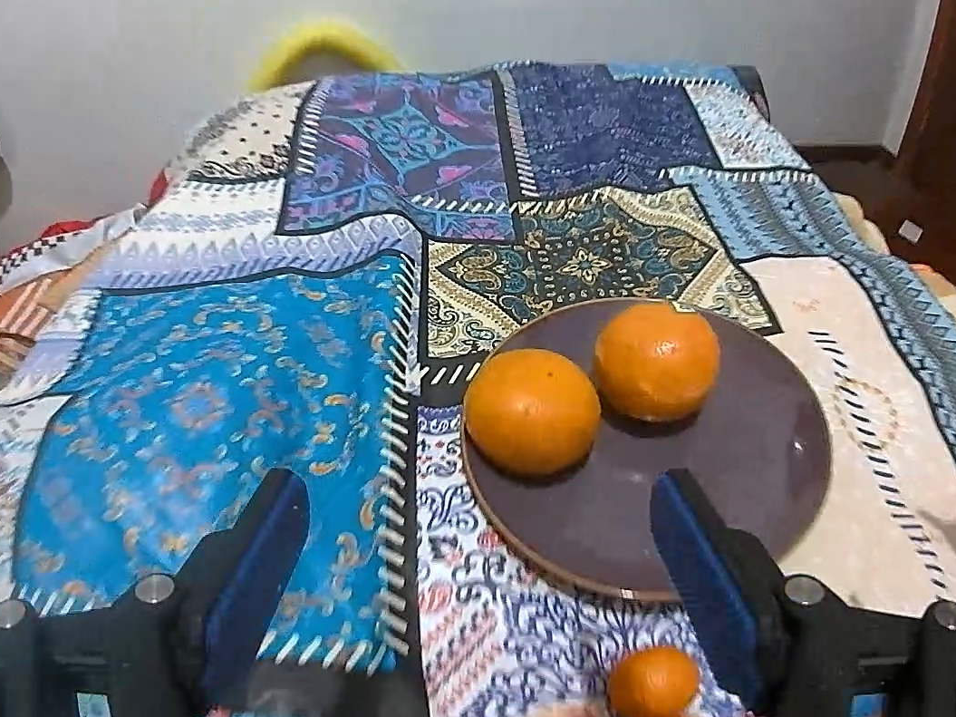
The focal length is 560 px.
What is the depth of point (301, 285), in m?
0.363
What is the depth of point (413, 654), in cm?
20.5
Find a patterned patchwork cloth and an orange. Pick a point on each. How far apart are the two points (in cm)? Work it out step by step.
Patterned patchwork cloth: pixel (342, 243), depth ≈ 39.1 cm
Orange: pixel (659, 357), depth ≈ 25.9 cm
Offset across the image ≈ 20.1 cm
Depth offset = 39.1 − 25.9 = 13.2 cm
Total distance = √(offset across the image² + depth offset²) = √(20.1² + 13.2²) = 24.0 cm
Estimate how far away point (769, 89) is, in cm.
148.8
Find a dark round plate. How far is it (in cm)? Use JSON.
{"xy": [754, 448], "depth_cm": 26.5}
